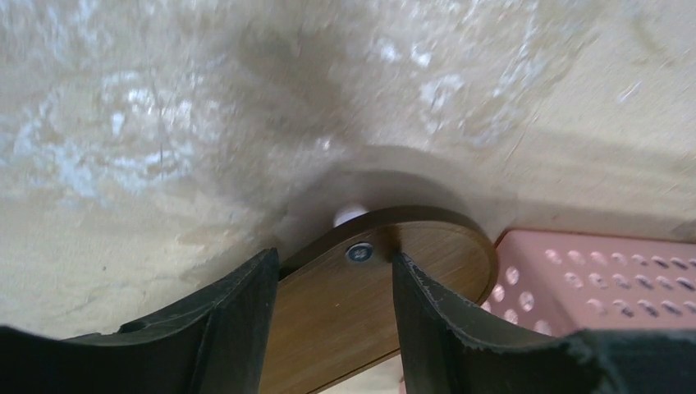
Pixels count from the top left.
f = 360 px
Which is at a greater distance from the camera, the surface at (394, 20) or the surface at (293, 172)?
The surface at (293, 172)
What's the distance from my viewpoint to the surface at (592, 288)?
16.0 cm
The surface at (592, 288) from the surface at (394, 20), distance?
14.5 cm
Is the surface at (123, 20) more than 5 cm from where the picture was taken?
Yes
Tell me how far into the scene the surface at (373, 372) sits, measured from the camera.
28.1 cm
